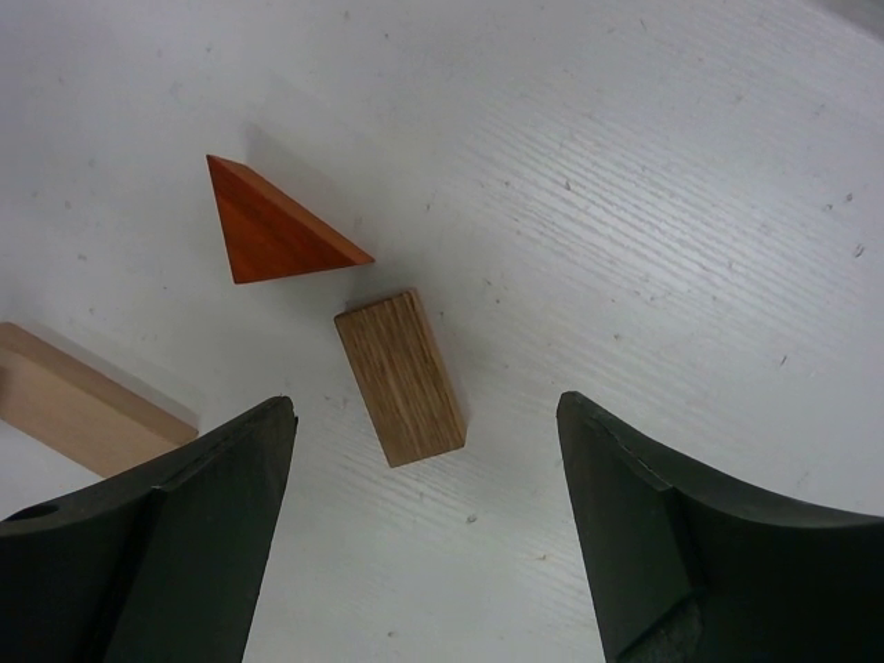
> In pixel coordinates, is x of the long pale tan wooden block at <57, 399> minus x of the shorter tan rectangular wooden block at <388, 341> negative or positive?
Negative.
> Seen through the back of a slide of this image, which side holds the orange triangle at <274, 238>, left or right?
Right.
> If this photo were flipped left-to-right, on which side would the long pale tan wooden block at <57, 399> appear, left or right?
Right.
